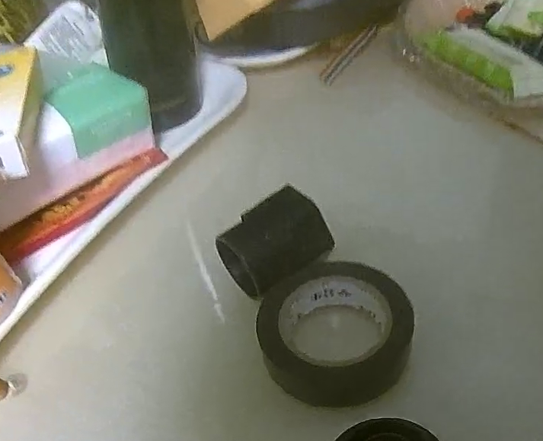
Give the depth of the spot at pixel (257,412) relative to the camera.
Looks like 24.5cm.
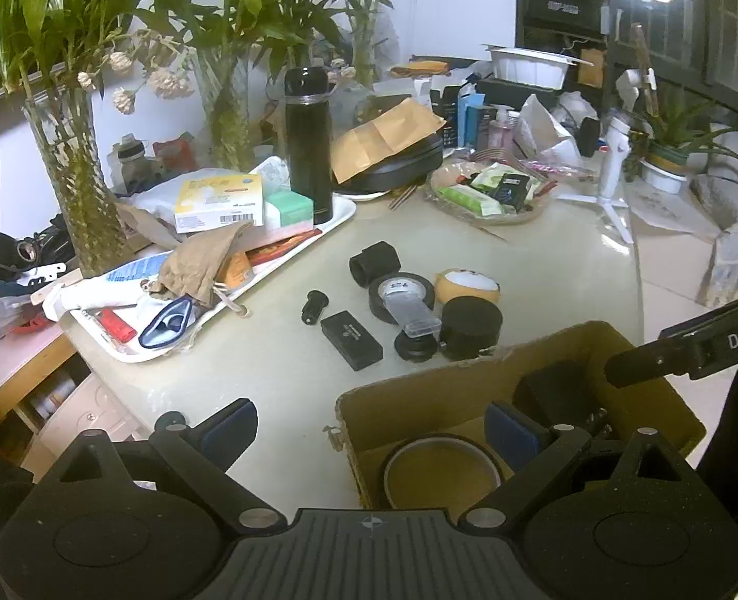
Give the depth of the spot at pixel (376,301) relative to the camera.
Looks like 40.2cm.
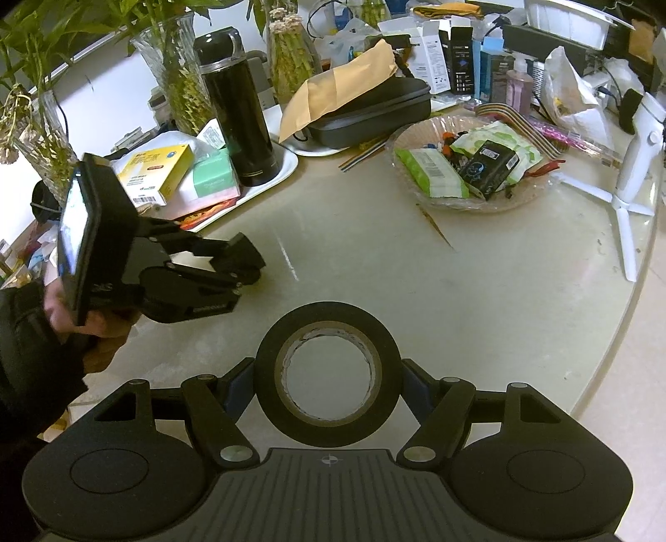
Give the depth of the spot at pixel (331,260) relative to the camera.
Looks like 33.2cm.
